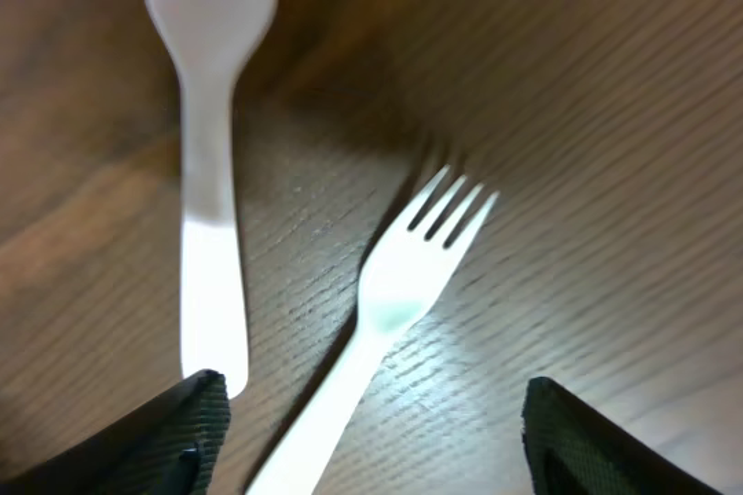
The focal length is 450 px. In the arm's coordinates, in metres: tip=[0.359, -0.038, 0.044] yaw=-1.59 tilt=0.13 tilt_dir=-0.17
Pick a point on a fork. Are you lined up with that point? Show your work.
Fork: pixel (412, 261)
Spot straight below the gripper: (370, 301)
Gap right in the image ≈ 0.013 m
Gap up in the image ≈ 0.014 m
Image right, in the arm's axes = (cos(yaw), sin(yaw)) = (cos(-1.59), sin(-1.59)) = (-0.019, -1.000)
Image up, in the arm's axes = (-sin(yaw), cos(yaw)) = (1.000, -0.019)
Move = gap right × image right + gap up × image up = 0.013 × (-0.019, -1.000) + 0.014 × (1.000, -0.019) = (0.014, -0.013) m
New position = tip + move = (0.359, -0.038) + (0.014, -0.013) = (0.373, -0.051) m
Length of the move = √(0.014² + (-0.013)²) = 0.019 m
Lined up (within 0.02 m)? 0.019 < 0.02, so yes
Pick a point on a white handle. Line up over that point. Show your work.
White handle: pixel (289, 473)
Spot straight below the gripper: (370, 301)
Gap right in the image ≈ -0.032 m
Gap up in the image ≈ -0.075 m
Image right, in the arm's axes = (cos(yaw), sin(yaw)) = (cos(-1.59), sin(-1.59)) = (-0.019, -1.000)
Image up, in the arm's axes = (-sin(yaw), cos(yaw)) = (1.000, -0.019)
Move = gap right × image right + gap up × image up = -0.032 × (-0.019, -1.000) + (-0.075) × (1.000, -0.019) = (-0.074, 0.033) m
New position = tip + move = (0.359, -0.038) + (-0.074, 0.033) = (0.285, -0.005) m
Length of the move = √((-0.074)² + 0.033²) = 0.081 m
Lined up already (within 0.02 m)? 0.081 ≥ 0.02, so no
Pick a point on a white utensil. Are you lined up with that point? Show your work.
White utensil: pixel (213, 29)
Spot straight below the gripper: (370, 301)
Gap right in the image ≈ -0.043 m
Gap up in the image ≈ 0.082 m
Image right, in the arm's axes = (cos(yaw), sin(yaw)) = (cos(-1.59), sin(-1.59)) = (-0.019, -1.000)
Image up, in the arm's axes = (-sin(yaw), cos(yaw)) = (1.000, -0.019)
Move = gap right × image right + gap up × image up = -0.043 × (-0.019, -1.000) + 0.082 × (1.000, -0.019) = (0.083, 0.041) m
New position = tip + move = (0.359, -0.038) + (0.083, 0.041) = (0.442, 0.003) m
Length of the move = √(0.083² + 0.041²) = 0.093 m
Lined up (within 0.02 m)? 0.093 ≥ 0.02, so no
